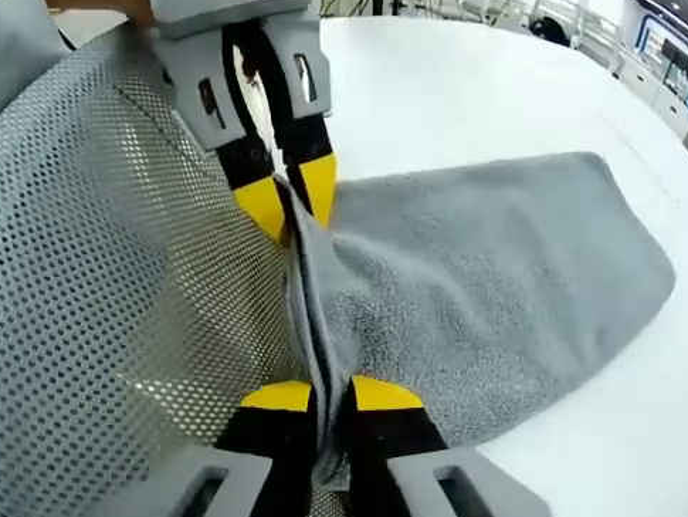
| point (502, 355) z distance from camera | 0.138 m |
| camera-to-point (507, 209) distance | 0.199 m |
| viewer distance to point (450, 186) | 0.206 m |
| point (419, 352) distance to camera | 0.136 m |
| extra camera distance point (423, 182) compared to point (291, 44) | 0.081 m |
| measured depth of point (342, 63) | 0.365 m |
